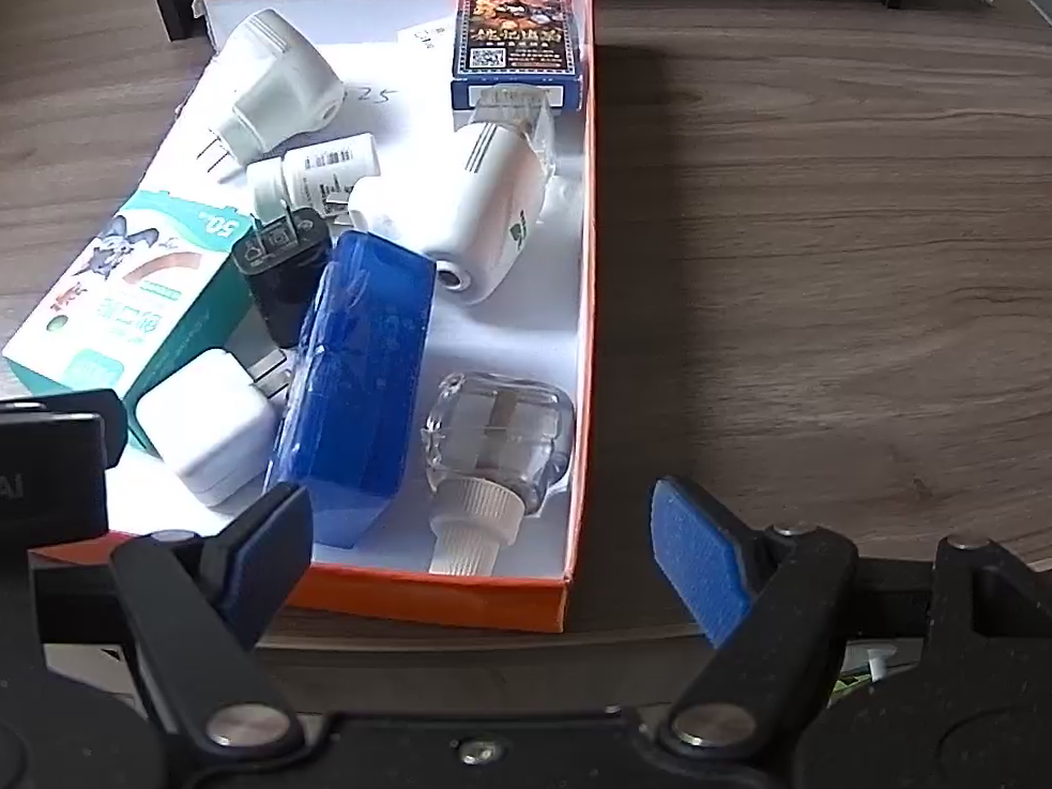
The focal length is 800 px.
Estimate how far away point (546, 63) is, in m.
0.347
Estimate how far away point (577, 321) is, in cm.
30.7
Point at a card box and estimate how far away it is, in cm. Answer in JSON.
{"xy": [518, 45], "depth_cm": 35.8}
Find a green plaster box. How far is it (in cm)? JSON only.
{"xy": [125, 300], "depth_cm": 29.0}
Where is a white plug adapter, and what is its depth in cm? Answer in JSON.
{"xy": [270, 88], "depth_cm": 36.1}
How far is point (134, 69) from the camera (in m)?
0.468
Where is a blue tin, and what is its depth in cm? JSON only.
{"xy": [361, 378], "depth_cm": 22.5}
